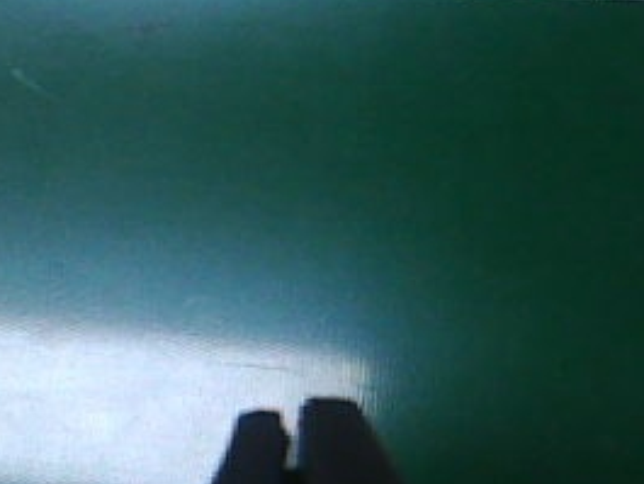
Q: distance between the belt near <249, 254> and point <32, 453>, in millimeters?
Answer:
66 mm
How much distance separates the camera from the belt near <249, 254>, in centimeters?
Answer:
28 cm
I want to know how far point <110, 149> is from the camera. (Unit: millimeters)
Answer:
284 mm
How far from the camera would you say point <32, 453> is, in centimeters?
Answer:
27 cm
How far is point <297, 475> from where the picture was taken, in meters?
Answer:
0.10 m
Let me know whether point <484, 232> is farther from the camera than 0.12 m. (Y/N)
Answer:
Y
